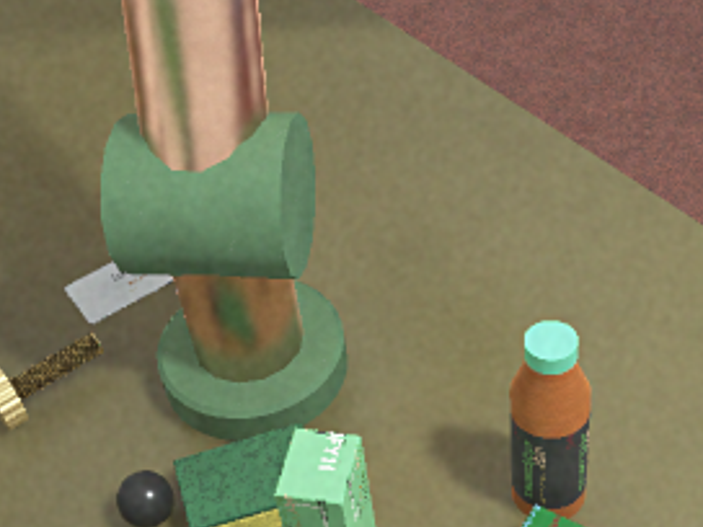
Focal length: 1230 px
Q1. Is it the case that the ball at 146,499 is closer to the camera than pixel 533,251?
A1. yes

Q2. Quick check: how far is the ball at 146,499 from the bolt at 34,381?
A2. Estimated: 15.6 centimeters.

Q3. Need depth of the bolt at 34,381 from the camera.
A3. Somewhere near 90.9 centimeters.

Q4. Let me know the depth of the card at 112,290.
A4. It's about 100.7 centimeters away.

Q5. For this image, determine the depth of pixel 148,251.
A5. Roughly 77.4 centimeters.

